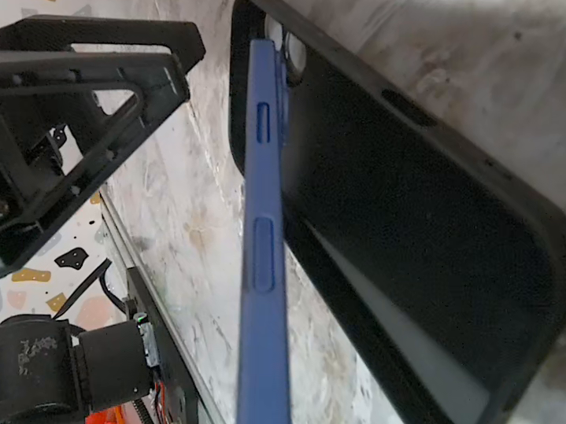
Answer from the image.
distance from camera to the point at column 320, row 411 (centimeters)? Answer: About 21.7 centimeters
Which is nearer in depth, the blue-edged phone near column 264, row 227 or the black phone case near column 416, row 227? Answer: The blue-edged phone
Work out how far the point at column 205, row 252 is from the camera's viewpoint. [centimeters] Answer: About 32.3 centimeters
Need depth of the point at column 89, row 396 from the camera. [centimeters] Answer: About 43.1 centimeters
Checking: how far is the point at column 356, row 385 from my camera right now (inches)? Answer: About 7.4 inches
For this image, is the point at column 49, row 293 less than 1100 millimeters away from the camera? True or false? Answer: True
